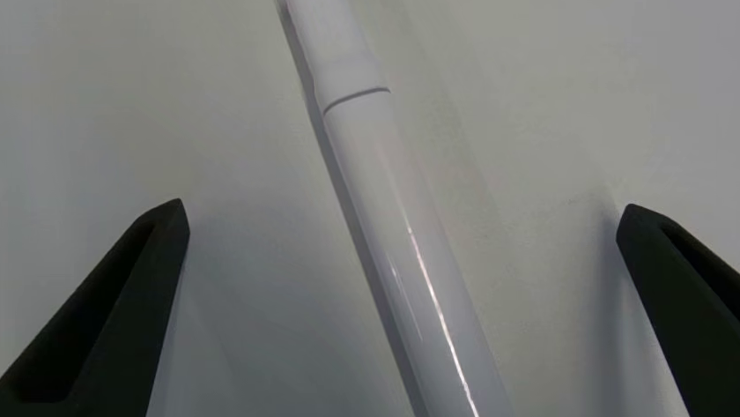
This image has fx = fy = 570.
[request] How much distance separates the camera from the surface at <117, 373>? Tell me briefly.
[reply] The distance from the camera to the surface at <117, 373> is 8.1 cm.
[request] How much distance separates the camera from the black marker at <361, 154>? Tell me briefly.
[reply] The distance from the camera to the black marker at <361, 154> is 12.8 cm.
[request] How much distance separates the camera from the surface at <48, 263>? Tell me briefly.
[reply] The distance from the camera to the surface at <48, 263> is 12.2 cm.
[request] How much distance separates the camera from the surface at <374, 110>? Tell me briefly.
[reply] The distance from the camera to the surface at <374, 110> is 13.1 cm.
